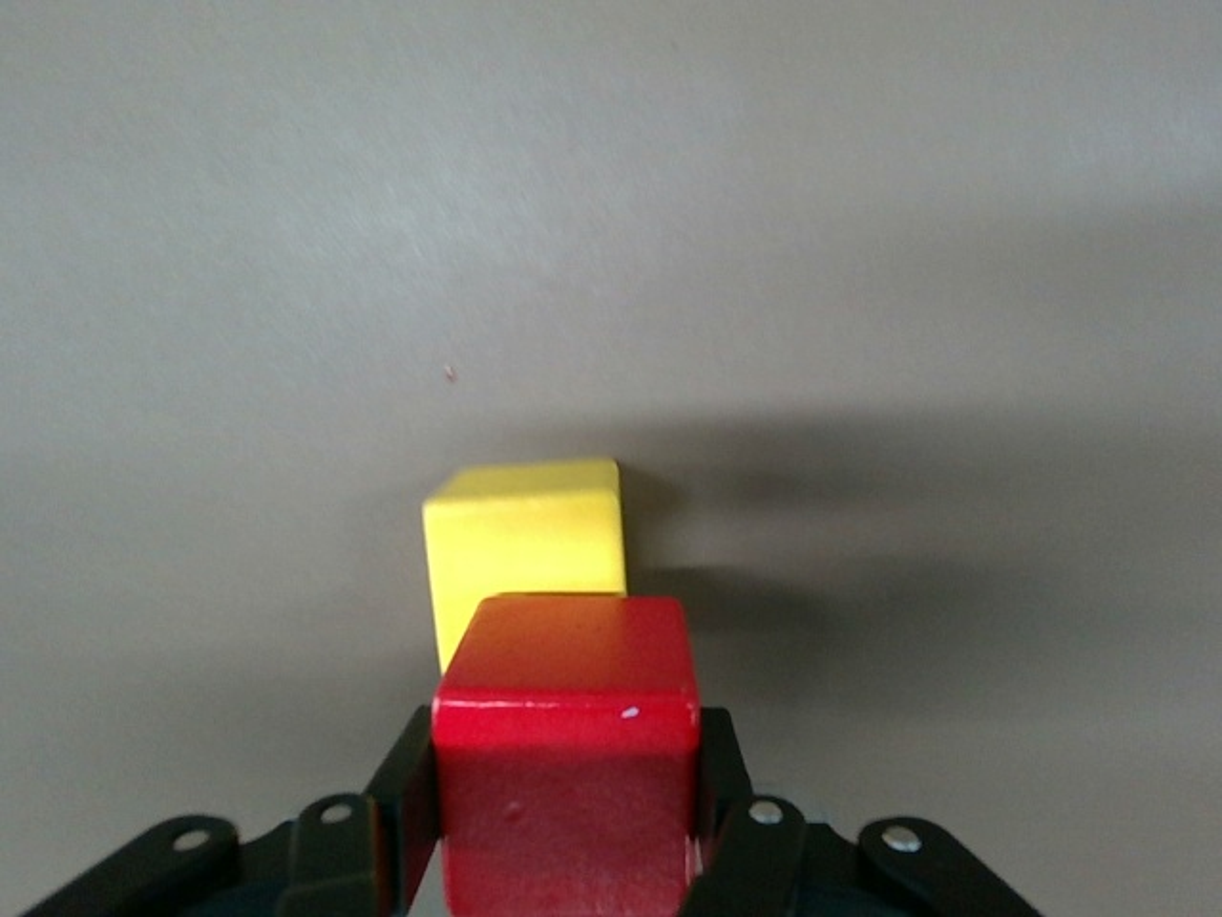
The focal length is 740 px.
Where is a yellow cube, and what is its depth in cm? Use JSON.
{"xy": [526, 545], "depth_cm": 18.4}
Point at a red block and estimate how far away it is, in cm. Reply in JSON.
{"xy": [566, 763], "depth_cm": 13.8}
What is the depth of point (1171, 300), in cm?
22.4
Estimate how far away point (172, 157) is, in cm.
21.7
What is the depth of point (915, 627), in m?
0.244
